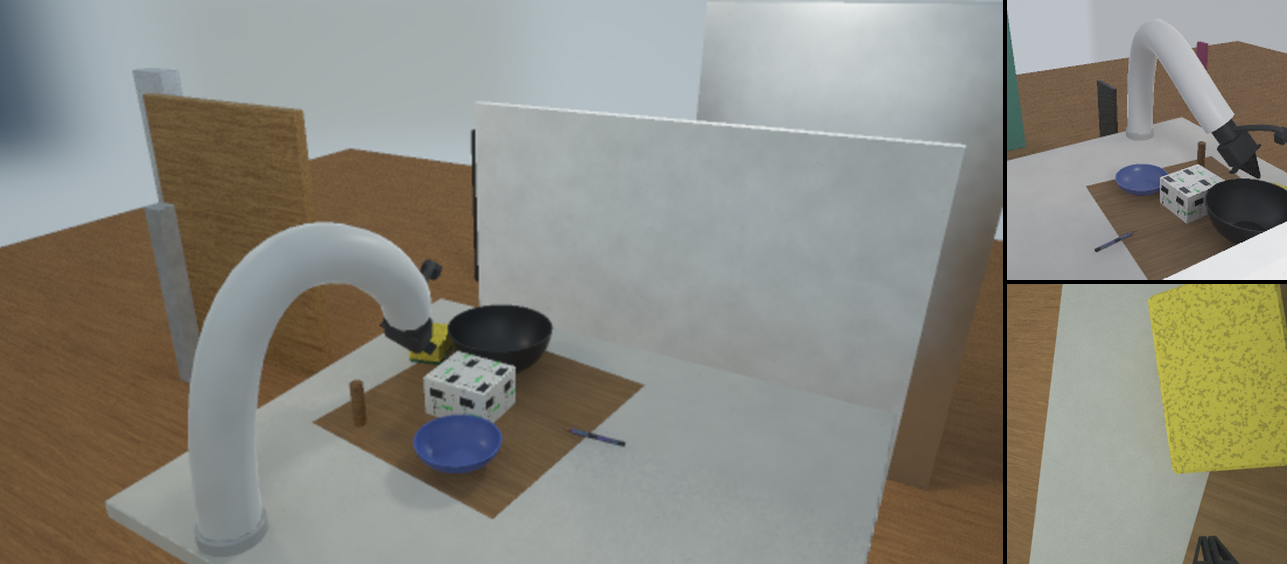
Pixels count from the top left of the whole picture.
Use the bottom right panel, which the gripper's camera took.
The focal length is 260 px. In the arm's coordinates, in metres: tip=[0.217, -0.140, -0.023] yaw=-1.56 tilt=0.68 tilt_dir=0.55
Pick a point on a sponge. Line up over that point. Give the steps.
Sponge: at (1226, 378)
Spot straight below the gripper: (1217, 509)
Gap right in the picture ≈ 0.010 m
Gap up in the picture ≈ 0.075 m
Picture right, in the arm's axes = (cos(yaw), sin(yaw)) = (cos(-1.56), sin(-1.56)) = (0.011, -1.000)
Picture up, in the arm's axes = (-sin(yaw), cos(yaw)) = (1.000, 0.011)
Move = gap right × picture right + gap up × picture up = 0.010 × (0.011, -1.000) + 0.075 × (1.000, 0.011) = (0.075, -0.009) m
Goal = tip + move = (0.217, -0.140) + (0.075, -0.009) = (0.292, -0.149) m
Distance to move = √(0.075² + (-0.009)²) = 0.076 m
Lined up already (within 0.02 m)? 0.076 ≥ 0.02, so no
